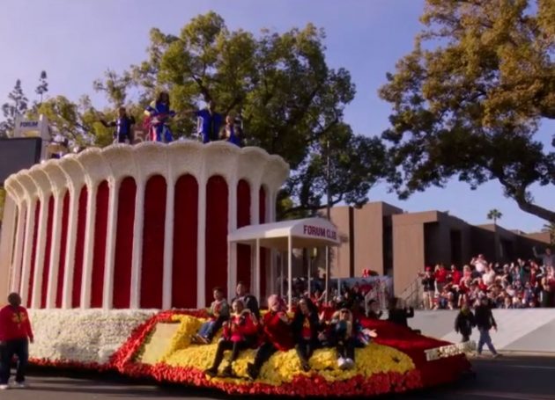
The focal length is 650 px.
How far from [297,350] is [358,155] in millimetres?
16875

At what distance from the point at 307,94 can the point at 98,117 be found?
9.62 metres

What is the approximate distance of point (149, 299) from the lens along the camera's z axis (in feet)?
47.0

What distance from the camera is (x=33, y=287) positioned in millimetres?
16234

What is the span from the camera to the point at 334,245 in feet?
50.1

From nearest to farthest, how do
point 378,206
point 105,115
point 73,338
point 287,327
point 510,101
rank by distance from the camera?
point 287,327, point 73,338, point 510,101, point 105,115, point 378,206

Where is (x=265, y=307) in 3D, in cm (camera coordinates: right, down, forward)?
(-27, 247, 1491)

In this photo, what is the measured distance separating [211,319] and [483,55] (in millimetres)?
18330

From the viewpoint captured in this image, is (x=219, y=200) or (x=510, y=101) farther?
(x=510, y=101)

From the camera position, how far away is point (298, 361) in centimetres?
1032

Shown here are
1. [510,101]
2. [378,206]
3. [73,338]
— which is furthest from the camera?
[378,206]

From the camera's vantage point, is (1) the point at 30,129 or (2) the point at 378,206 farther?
(2) the point at 378,206

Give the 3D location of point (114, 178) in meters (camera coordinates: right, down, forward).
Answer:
(-3.72, -0.50, 14.85)

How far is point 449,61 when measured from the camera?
27.2m

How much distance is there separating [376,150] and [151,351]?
54.0 ft

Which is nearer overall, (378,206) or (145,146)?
(145,146)

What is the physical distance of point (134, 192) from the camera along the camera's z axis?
1486 cm

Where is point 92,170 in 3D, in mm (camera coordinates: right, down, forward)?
(-4334, -700, 15148)

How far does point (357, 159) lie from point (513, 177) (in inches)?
262

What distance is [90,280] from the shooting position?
1470cm

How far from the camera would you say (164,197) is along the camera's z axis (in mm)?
14711

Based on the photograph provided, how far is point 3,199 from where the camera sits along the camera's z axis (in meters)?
31.5

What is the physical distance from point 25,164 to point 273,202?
1071cm
